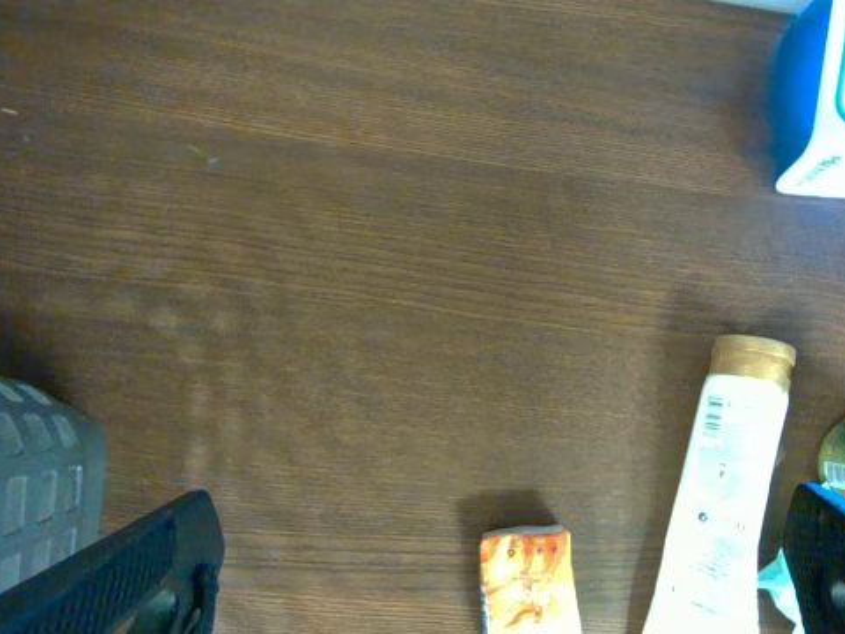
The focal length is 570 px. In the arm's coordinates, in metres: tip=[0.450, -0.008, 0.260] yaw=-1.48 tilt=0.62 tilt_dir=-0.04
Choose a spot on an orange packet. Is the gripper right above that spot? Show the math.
Orange packet: pixel (530, 604)
Going straight down, the gripper lands at: (462, 440)
Error right in the image ≈ 0.040 m
Error up in the image ≈ -0.092 m
Image right, in the arm's axes = (cos(yaw), sin(yaw)) = (cos(-1.48), sin(-1.48)) = (0.091, -0.996)
Image up, in the arm's axes = (-sin(yaw), cos(yaw)) = (0.996, 0.091)
Move = error right × image right + error up × image up = 0.040 × (0.091, -0.996) + (-0.092) × (0.996, 0.091) = (-0.088, -0.048) m
Goal = tip + move = (0.450, -0.008) + (-0.088, -0.048) = (0.362, -0.056) m
Distance to move = √((-0.088)² + (-0.048)²) = 0.100 m
Lined up (within 0.02 m)? 0.100 ≥ 0.02, so no
